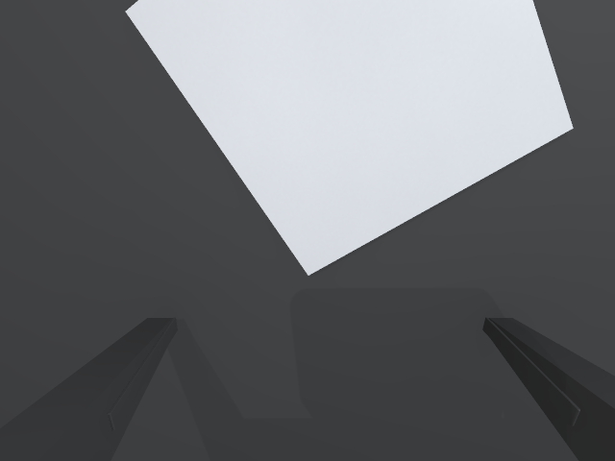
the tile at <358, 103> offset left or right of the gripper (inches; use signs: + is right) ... 0.2
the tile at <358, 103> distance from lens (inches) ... 2.7
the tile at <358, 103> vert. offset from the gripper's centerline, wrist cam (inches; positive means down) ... -2.4
